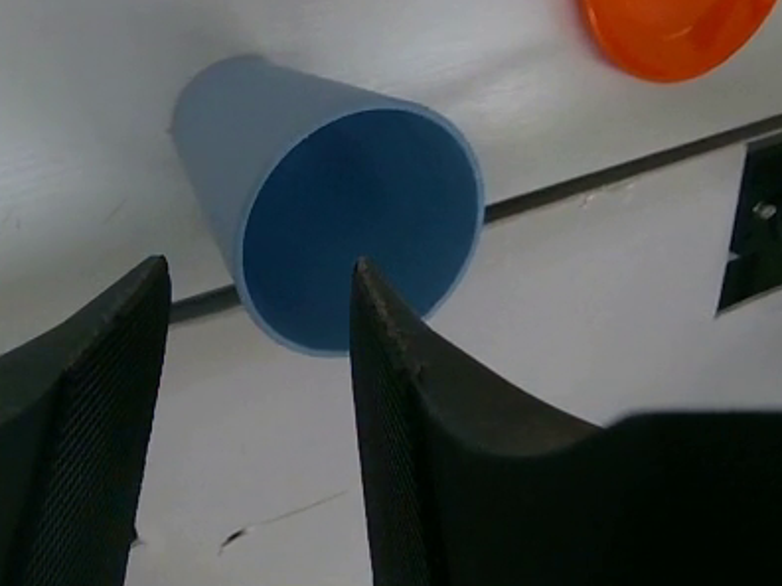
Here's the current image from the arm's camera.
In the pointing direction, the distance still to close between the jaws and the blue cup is 125 mm.
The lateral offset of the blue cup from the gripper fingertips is 18 mm right.
